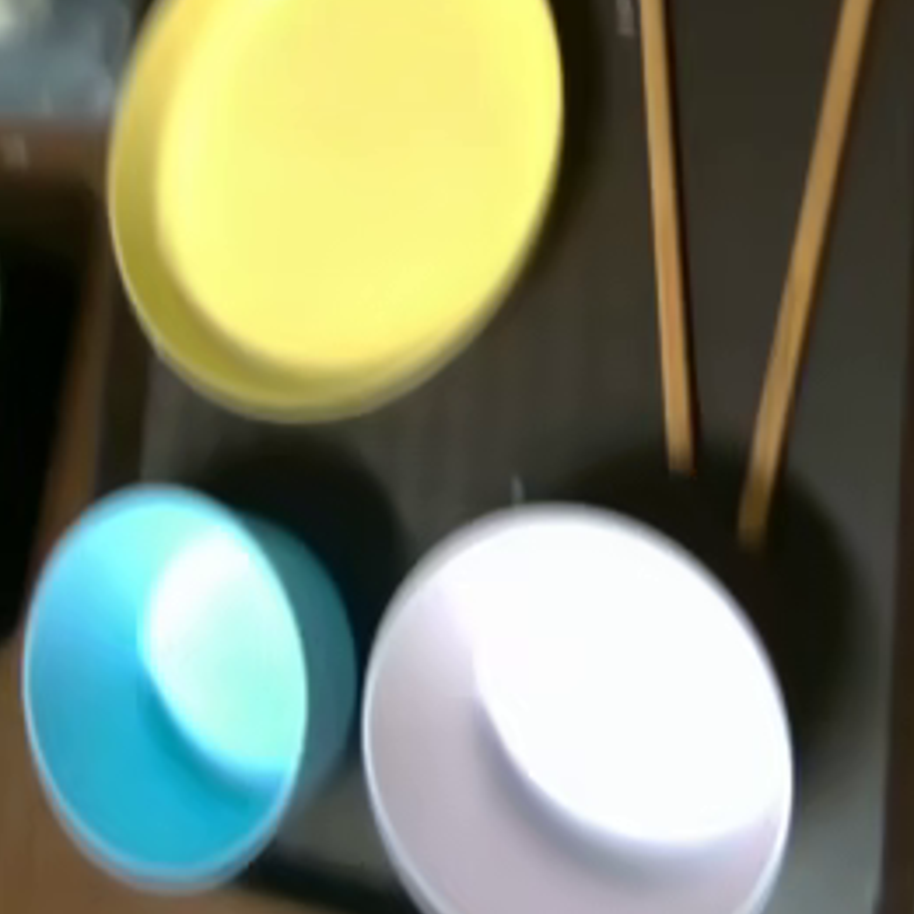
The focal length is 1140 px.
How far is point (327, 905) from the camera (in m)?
0.37
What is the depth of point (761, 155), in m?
0.33
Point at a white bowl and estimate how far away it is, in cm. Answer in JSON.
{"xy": [579, 737], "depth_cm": 33.2}
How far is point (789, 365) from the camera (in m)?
0.32
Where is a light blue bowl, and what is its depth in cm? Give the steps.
Position in the image: (187, 653)
Edge pixels: (105, 868), (252, 519)
Size in the image = √((252 − 105)² + (868 − 519)²) = 379 px
Actual size ≈ 12.3 cm
Distance = focal length × actual size / size in the image = 1140 × 12.3 / 379 = 37.0 cm
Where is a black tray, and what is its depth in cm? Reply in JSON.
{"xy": [530, 425], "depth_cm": 35.5}
